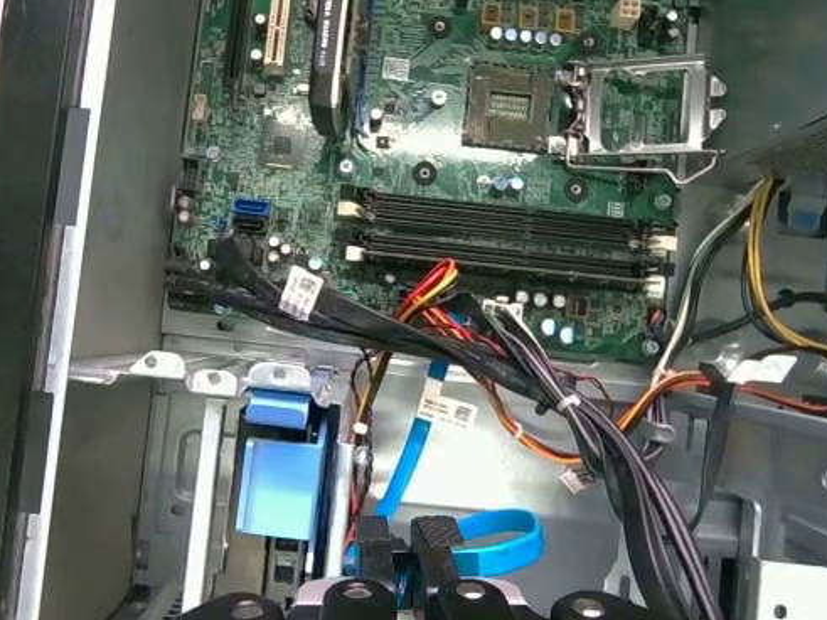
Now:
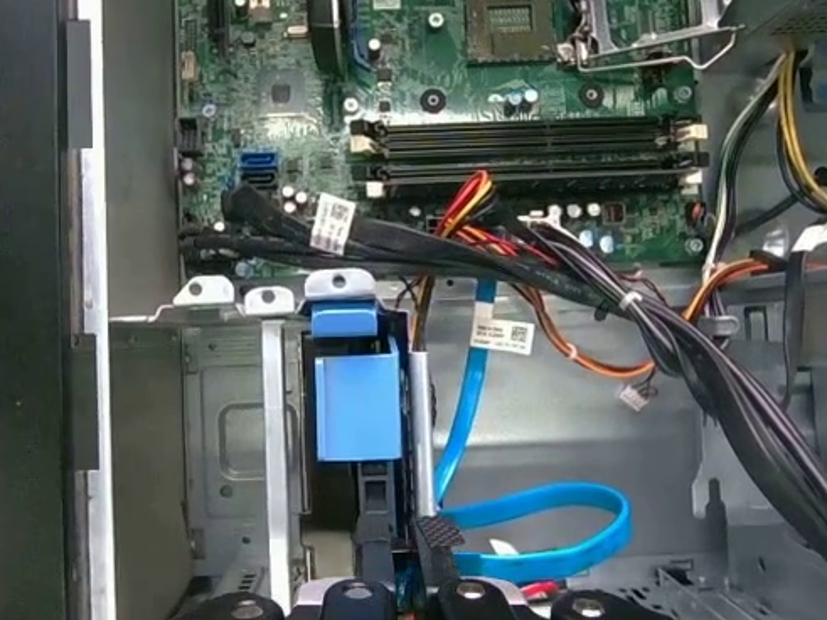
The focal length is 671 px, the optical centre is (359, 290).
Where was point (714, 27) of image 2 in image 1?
[698, 148]
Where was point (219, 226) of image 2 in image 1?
[205, 264]
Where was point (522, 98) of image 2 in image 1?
[509, 184]
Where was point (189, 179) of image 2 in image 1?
[184, 216]
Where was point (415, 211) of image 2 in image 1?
[390, 278]
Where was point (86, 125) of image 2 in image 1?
[72, 205]
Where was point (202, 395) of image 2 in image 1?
[168, 416]
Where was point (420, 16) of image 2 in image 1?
[425, 90]
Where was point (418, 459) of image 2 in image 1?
[330, 539]
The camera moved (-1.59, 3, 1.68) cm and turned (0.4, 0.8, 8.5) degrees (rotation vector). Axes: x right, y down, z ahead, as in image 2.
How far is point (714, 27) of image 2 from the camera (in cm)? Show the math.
In image 1: (698, 148)
Lens distortion: small
With the camera's turn undone = (698, 148) rotated by (-0.4, -0.8, -8.5) degrees = (662, 106)
Parallax in y = 106 - 27 = 79 px
Pixels from centre = 106 - 290 = -184 px
Depth = (focal length · move down - pixels from centre · move ahead) / parallax = (671 · 3 - (-184) · 1.68) / 79 = (2013 - (-309.12)) / 79 = 2322.12 / 79 = 29.4 cm
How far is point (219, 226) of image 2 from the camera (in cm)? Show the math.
In image 1: (205, 264)
Lens distortion: small
With the camera's turn undone = (205, 264) rotated by (-0.4, -0.8, -8.5) degrees = (193, 292)
Parallax in y = 292 - 226 = 66 px
Pixels from centre = 292 - 290 = 2 px
Depth = (focal length · move down - pixels from centre · move ahead) / parallax = (671 · 3 - 2 · 1.68) / 66 = (2013 - 3.36) / 66 = 2009.64 / 66 = 30.4 cm
